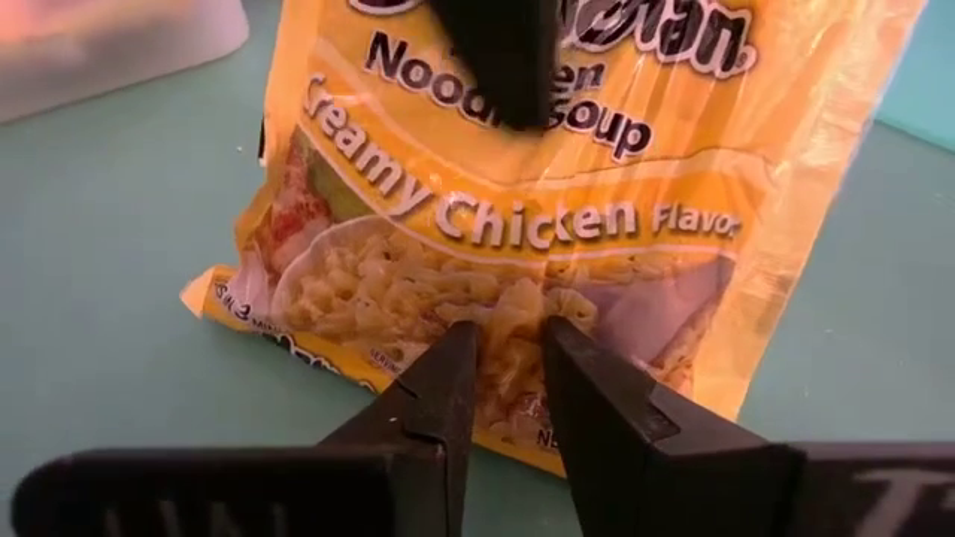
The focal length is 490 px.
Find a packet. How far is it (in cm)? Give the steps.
Location: (631, 223)
Edges: (280, 30), (801, 268)
Apparent size = √((801 − 280)² + (268 − 30)²) = 573 px
Physical size ≈ 12.6 cm
Distance = focal length × physical size / apparent size = 490 × 12.6 / 573 = 10.8 cm
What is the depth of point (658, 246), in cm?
10.2
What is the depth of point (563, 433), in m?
0.09
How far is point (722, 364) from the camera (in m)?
0.11
